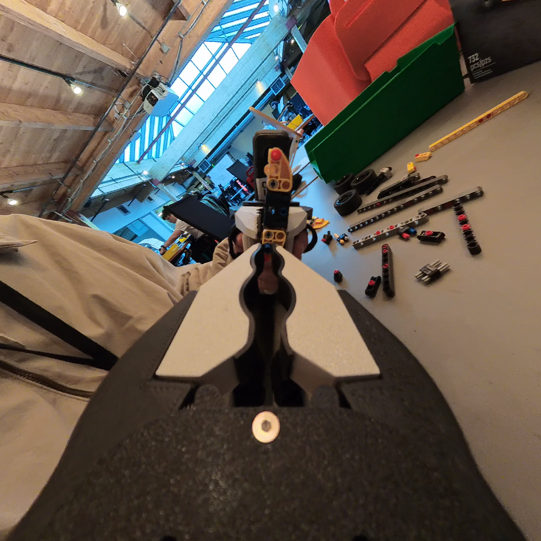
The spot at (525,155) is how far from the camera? Along the camera's viewing axis, the spot at (525,155) is 21.8 cm out.
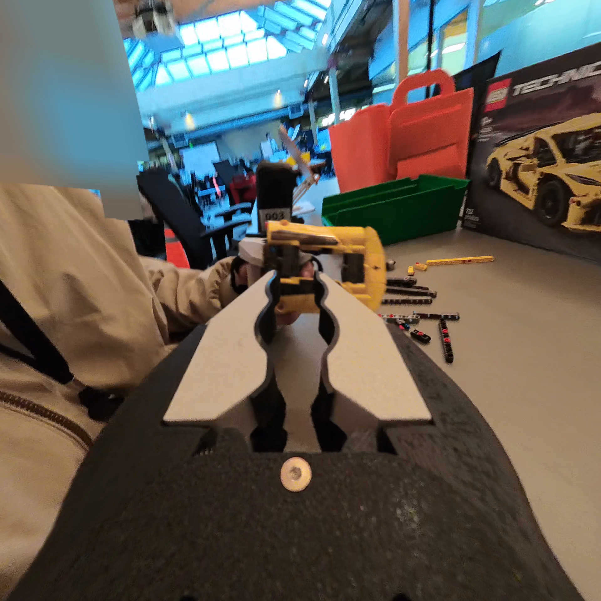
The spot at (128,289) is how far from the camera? Along the camera's viewing axis, the spot at (128,289) is 29.9 cm out.
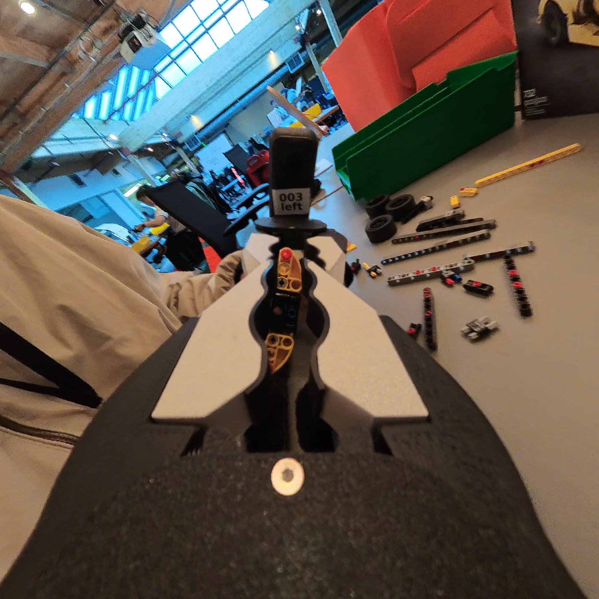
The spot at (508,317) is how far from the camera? Along the camera's viewing axis, the spot at (508,317) is 21.7 cm out.
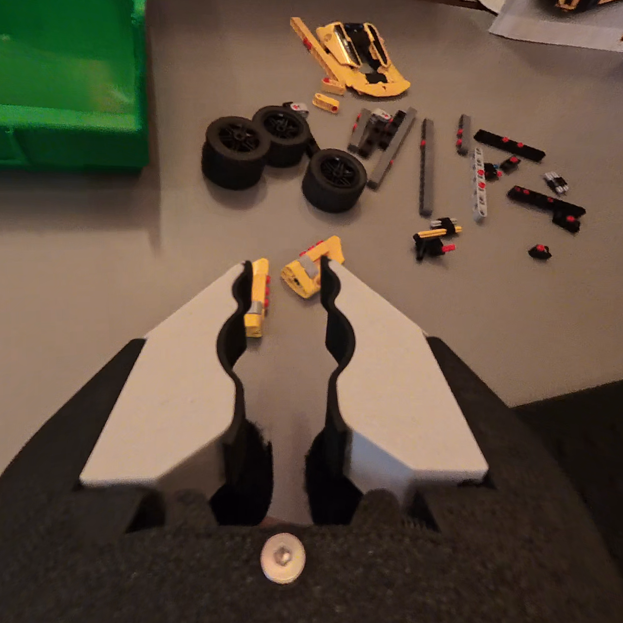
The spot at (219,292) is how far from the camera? Along the camera's viewing axis, the spot at (219,292) is 11.1 cm out.
